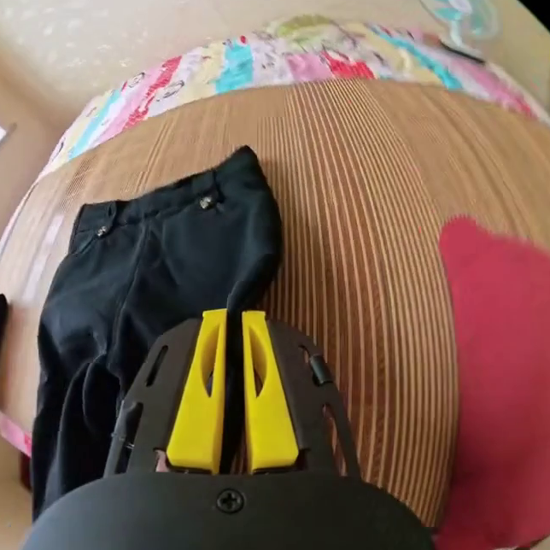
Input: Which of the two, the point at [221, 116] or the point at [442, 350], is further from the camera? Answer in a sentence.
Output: It would be the point at [221, 116].
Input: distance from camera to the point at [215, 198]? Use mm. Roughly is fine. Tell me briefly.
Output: Estimated at 339 mm.
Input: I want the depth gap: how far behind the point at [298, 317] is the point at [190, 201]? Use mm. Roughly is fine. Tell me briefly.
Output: Estimated 69 mm.
